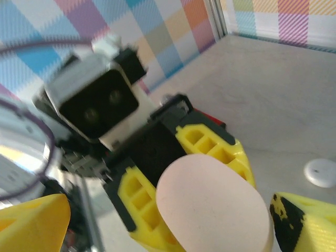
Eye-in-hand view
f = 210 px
The along-axis distance from the fingertips to the white earbud at (321, 172) works out to 19.7 centimeters.
From the fingertips, the distance to the case at (213, 207) comes to 1.9 centimeters.
The lateral shift required before the jaws line up with the white earbud at (321, 172) is 24.9 centimeters right.
